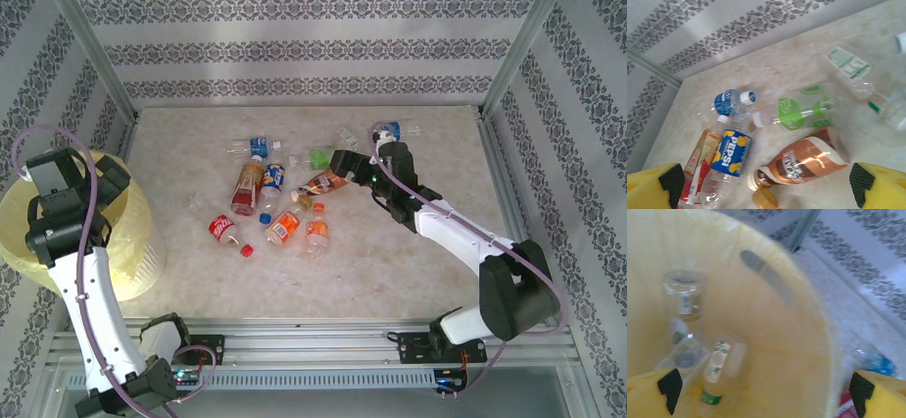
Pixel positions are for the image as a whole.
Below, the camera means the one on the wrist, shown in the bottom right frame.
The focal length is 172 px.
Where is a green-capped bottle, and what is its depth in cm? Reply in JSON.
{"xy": [716, 377], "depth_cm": 31.0}
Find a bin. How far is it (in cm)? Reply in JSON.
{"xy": [801, 339], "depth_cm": 18.8}
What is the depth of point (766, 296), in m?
0.236
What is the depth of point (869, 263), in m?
0.540
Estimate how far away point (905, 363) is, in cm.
55.2
